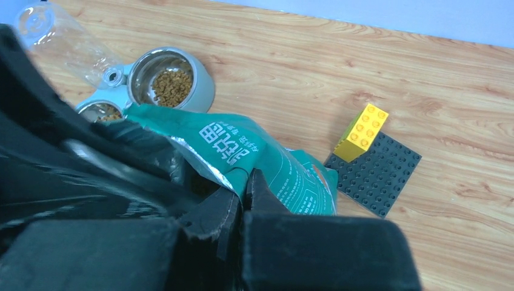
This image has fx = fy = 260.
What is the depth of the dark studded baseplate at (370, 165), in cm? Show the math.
True span ~ 12.6 cm
Endpoints: (351, 197), (388, 136)
Apparent span = sqrt((388 - 351)**2 + (197 - 136)**2) = 71 px
Depth = focal length * true span / apparent span = 260 * 12.6 / 71 = 46.1 cm
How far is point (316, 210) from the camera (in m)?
0.18
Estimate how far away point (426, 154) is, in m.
0.45
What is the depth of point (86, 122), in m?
0.15
